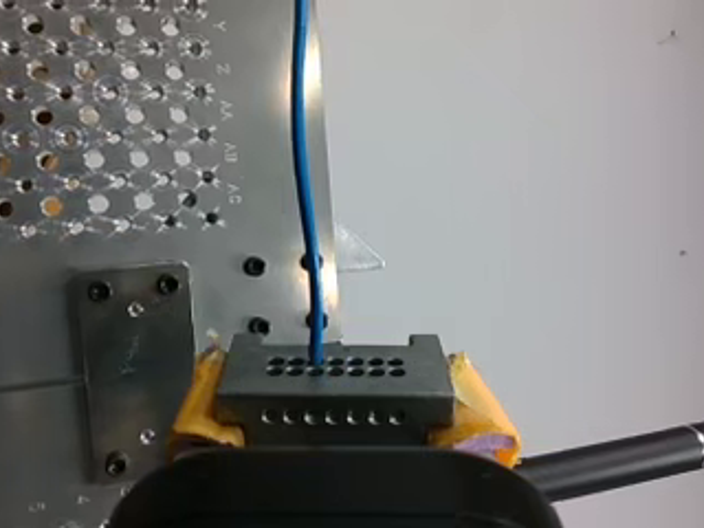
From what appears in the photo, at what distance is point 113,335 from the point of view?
0.301 meters

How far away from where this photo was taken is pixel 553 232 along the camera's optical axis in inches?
16.84

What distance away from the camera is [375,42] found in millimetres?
376

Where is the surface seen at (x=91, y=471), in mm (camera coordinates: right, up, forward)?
(-121, -97, 302)

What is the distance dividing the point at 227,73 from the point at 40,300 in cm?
13.8

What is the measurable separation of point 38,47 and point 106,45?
0.029 metres

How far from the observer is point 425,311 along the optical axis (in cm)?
40.5

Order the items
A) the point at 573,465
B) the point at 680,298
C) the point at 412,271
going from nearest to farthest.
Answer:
the point at 412,271
the point at 573,465
the point at 680,298

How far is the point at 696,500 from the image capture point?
1.498 ft

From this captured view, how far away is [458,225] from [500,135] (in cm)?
6.1

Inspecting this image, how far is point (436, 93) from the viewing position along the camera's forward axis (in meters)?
0.393

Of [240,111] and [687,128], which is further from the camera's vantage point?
[687,128]

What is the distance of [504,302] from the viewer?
421 millimetres

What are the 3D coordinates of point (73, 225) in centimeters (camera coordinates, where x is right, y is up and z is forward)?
(-12.8, 1.8, 30.0)

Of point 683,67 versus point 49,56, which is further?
point 683,67

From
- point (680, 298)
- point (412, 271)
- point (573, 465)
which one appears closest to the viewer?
point (412, 271)

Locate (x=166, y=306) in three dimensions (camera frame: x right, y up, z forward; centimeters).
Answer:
(-8.8, -2.0, 30.9)

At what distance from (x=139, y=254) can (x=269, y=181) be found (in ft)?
0.238

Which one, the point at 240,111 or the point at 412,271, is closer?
the point at 240,111

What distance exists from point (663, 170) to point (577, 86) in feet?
0.284

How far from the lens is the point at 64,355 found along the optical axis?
0.979 ft

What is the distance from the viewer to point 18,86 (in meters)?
0.293

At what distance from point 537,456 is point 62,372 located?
0.972 ft
